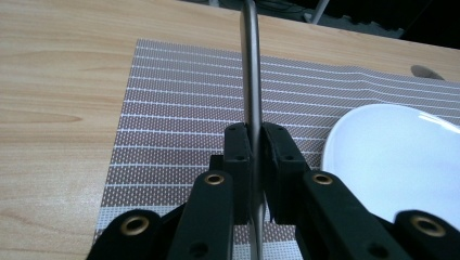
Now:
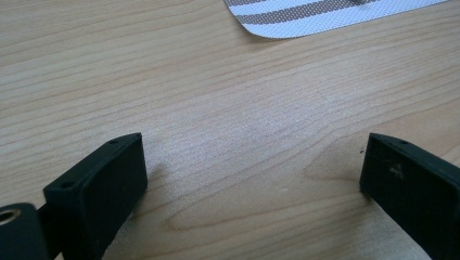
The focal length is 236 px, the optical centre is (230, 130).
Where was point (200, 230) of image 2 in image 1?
out of view
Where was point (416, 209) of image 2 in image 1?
on the gripper
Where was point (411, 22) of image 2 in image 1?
out of view
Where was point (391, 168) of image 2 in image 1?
on the gripper
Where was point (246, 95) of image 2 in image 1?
out of view
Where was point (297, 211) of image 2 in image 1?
out of view
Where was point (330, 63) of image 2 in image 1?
out of view
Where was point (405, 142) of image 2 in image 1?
on the gripper
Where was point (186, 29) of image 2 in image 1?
out of view
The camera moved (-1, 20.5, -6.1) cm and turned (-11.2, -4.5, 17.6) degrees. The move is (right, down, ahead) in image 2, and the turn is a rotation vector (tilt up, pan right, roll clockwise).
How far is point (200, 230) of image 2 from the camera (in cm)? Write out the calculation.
In image 1: out of view, so can't triangulate
Depth by eye ~ 9.1 cm
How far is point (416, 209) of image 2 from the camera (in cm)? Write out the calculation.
In image 1: it moves with the camera, so can't triangulate
Depth by eye ~ 6.5 cm
